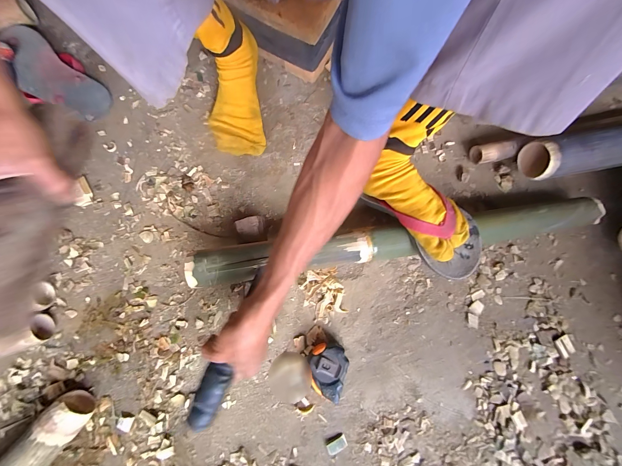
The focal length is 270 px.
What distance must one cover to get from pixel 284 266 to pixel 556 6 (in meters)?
0.303

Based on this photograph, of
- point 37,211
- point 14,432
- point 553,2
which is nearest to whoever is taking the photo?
point 553,2

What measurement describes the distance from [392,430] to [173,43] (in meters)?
0.561

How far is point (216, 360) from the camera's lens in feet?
0.996

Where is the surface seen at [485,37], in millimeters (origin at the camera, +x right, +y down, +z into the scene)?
(151, -169, 230)

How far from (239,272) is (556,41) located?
0.389 metres

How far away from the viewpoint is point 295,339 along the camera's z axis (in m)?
0.412

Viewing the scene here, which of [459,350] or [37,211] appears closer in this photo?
[37,211]

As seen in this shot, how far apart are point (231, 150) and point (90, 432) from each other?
46.0cm

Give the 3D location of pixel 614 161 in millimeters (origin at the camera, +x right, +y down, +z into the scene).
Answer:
(468, -111, 412)

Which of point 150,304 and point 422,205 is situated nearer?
point 422,205

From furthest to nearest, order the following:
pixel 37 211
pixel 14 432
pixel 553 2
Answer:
pixel 14 432, pixel 37 211, pixel 553 2

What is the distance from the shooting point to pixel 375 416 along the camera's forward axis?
0.390 m

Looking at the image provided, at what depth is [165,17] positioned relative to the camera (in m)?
0.272

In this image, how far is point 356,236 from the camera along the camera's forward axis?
386 millimetres

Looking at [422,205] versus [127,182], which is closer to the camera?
[422,205]

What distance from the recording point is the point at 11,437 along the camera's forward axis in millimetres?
370

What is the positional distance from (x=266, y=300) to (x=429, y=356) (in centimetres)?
29.2

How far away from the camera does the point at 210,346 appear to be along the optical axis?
30.4 centimetres

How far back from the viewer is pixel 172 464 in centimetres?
37.1

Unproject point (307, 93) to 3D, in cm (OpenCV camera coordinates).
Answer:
(-0.7, -26.5, 50.9)

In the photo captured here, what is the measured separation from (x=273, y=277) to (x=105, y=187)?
0.371 metres

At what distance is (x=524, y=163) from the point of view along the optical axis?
1.466 ft
